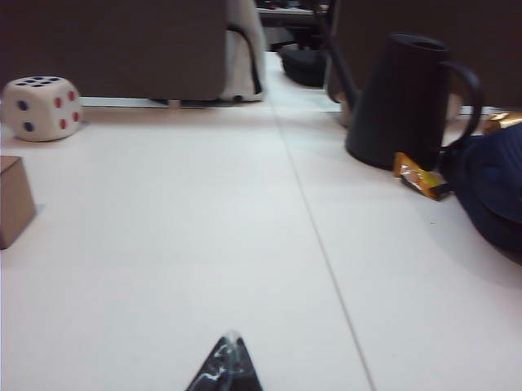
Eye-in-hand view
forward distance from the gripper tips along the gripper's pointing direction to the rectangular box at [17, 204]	236mm
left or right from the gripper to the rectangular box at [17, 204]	left
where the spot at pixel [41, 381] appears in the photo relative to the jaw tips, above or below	below
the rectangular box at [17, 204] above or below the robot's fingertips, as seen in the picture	above
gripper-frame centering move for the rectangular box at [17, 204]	237mm to the left; 115mm down
